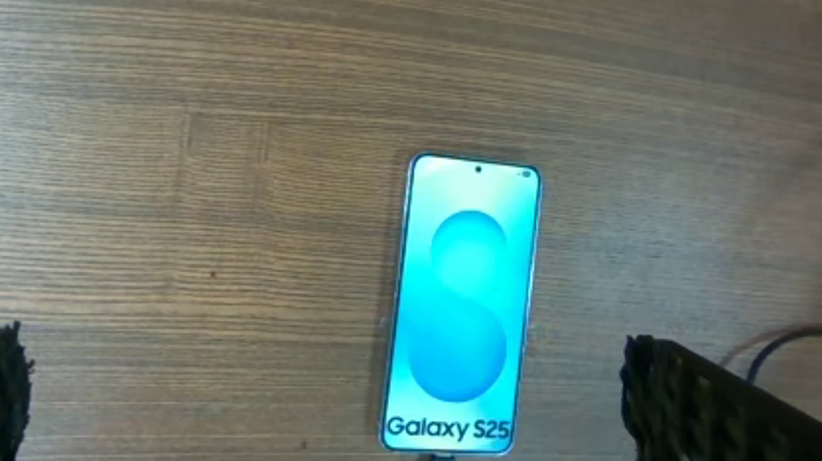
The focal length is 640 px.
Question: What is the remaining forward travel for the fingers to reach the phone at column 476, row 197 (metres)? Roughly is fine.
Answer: 0.20 metres

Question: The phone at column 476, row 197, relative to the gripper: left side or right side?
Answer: right

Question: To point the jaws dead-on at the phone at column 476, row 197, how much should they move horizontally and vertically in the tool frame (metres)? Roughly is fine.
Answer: right by 0.07 metres / down by 0.09 metres

